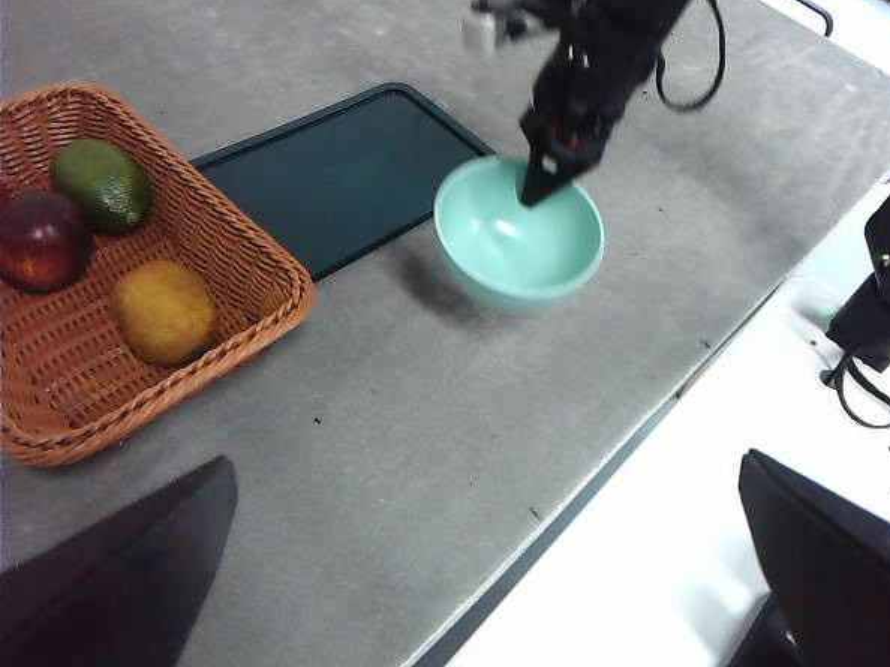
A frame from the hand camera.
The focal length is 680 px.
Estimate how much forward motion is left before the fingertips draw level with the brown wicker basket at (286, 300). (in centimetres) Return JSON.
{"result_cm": 31.6}

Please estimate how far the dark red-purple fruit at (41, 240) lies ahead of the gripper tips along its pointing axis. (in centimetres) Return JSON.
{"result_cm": 32.0}

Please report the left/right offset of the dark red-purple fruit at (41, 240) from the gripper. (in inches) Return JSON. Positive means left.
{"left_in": 11.4}

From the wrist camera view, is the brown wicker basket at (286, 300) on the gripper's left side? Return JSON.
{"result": true}

